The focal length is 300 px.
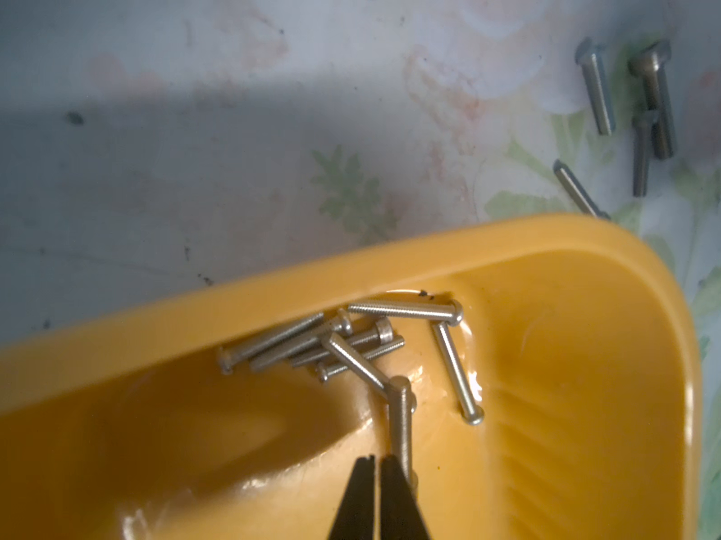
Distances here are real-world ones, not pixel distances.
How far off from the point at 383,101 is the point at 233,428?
0.110 m

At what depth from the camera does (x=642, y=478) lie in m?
0.077

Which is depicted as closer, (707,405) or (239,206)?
(239,206)

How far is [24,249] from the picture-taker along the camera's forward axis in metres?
0.079

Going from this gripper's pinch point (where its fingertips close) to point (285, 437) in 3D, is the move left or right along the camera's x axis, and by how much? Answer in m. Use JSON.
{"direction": "left", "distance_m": 0.030}

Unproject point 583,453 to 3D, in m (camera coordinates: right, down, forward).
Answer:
(0.073, 0.056, 0.092)

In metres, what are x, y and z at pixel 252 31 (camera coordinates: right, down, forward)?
(-0.030, -0.062, 0.090)

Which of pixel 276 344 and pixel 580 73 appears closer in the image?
pixel 276 344

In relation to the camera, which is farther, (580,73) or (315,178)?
(580,73)

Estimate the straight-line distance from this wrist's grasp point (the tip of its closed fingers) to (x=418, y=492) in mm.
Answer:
45

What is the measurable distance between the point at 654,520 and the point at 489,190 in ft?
0.353

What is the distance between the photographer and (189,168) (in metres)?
0.088

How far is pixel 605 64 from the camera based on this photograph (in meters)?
0.129

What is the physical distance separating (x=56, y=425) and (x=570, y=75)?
0.206 metres

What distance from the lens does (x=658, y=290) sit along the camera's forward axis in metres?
0.059

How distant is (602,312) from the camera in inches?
2.79

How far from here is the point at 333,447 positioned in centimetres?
10.6

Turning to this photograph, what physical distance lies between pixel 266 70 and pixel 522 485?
0.559ft

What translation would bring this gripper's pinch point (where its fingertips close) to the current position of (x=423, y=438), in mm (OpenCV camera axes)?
(20, 8, 26)

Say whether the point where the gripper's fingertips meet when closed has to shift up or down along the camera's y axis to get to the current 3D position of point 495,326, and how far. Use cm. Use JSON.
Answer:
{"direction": "up", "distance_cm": 3.6}

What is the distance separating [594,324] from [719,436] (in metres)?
0.249

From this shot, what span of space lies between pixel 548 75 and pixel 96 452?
7.67 inches

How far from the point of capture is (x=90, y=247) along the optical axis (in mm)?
83

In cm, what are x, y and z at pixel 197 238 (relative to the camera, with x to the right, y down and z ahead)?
(-4.6, -0.8, 9.0)

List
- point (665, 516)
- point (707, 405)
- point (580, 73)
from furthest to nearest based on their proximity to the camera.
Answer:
point (707, 405) > point (580, 73) > point (665, 516)

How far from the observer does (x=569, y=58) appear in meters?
0.123

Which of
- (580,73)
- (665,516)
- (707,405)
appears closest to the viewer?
(665,516)
